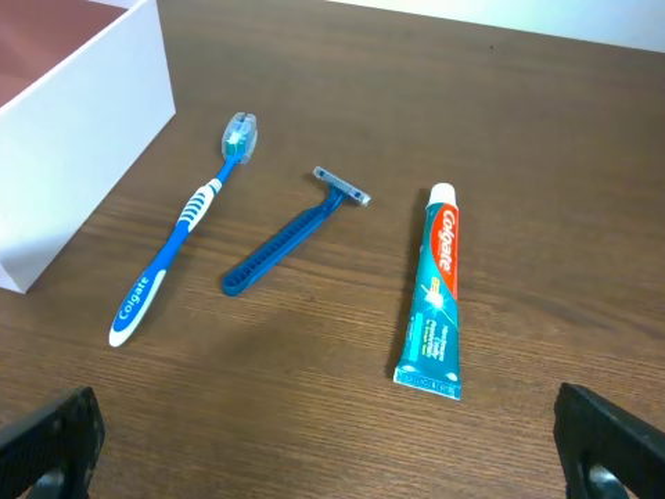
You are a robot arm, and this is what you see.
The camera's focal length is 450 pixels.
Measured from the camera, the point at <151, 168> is 322 millimetres away.
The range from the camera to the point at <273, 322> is 250 millimetres.
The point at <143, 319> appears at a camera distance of 243 millimetres.
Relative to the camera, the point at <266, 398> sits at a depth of 222 millimetres.
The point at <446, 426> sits 223 millimetres from the camera.
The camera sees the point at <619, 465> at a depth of 76 millimetres.
